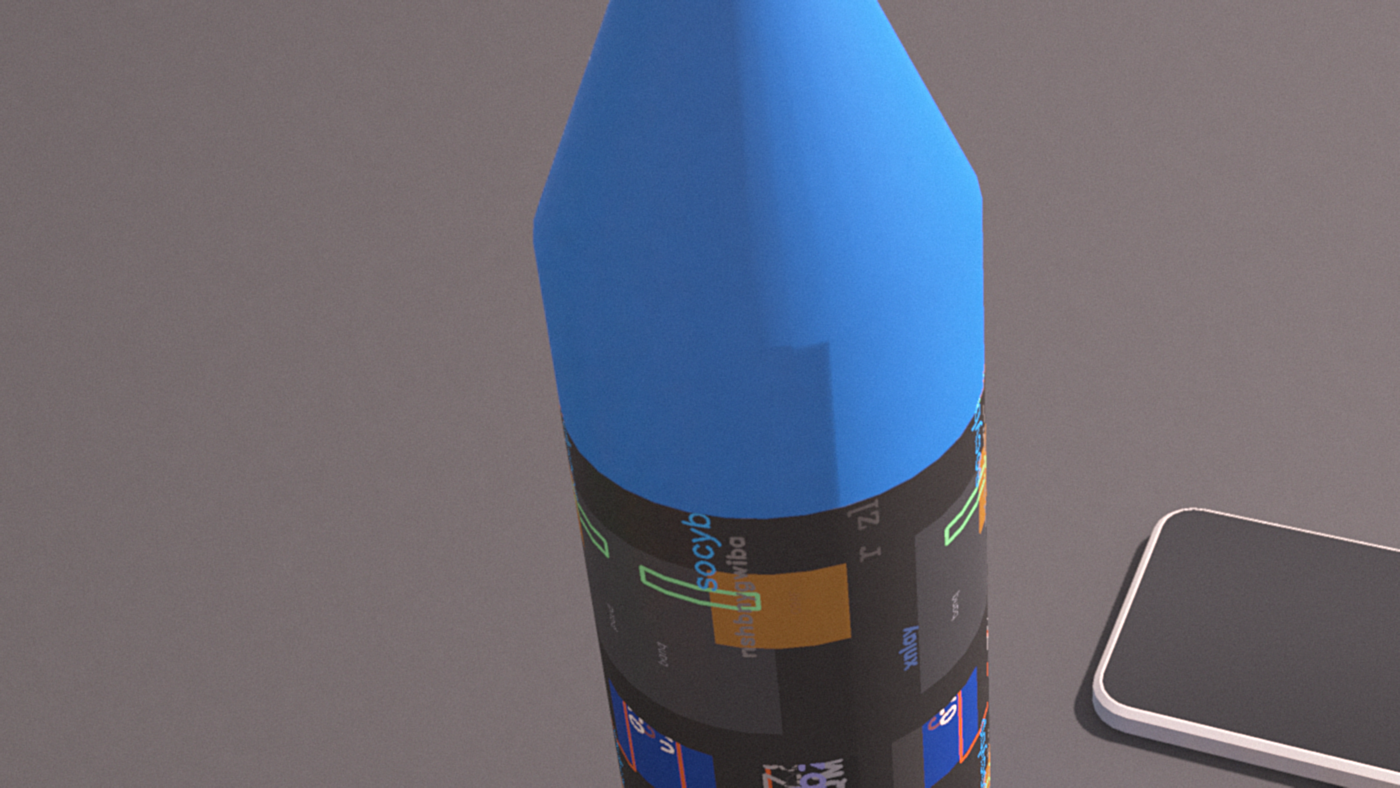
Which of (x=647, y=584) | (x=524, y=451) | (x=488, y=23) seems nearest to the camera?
(x=647, y=584)

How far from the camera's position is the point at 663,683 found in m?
0.42

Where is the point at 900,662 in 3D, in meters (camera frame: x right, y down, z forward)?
(0.036, 0.048, 0.412)

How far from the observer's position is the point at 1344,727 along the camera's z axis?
1.710ft

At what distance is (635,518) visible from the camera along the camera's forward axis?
0.39 m

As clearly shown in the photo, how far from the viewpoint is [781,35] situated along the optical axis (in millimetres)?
347

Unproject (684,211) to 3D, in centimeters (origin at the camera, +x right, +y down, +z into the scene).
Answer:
(-0.2, -2.8, 35.6)

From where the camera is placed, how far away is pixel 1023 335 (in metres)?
0.66

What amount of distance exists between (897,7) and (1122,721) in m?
0.34

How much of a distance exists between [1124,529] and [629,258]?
0.26 meters

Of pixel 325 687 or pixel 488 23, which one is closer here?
pixel 325 687

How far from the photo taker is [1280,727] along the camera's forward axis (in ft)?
1.72

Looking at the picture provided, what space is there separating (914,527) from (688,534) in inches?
1.54

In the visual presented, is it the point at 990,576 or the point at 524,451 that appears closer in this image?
the point at 990,576

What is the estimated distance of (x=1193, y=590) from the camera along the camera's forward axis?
0.56m

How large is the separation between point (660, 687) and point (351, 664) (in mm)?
176

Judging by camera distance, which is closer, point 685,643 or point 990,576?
point 685,643

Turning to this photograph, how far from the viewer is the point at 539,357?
66.7 cm

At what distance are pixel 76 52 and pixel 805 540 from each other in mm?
527

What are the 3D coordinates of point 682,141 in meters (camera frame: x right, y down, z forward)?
(-0.003, -0.039, 0.353)

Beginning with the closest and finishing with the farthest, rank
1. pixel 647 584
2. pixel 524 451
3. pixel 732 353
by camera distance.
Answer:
pixel 732 353 < pixel 647 584 < pixel 524 451

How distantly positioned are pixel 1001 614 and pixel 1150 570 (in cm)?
3.8

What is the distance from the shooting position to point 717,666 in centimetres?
40.8
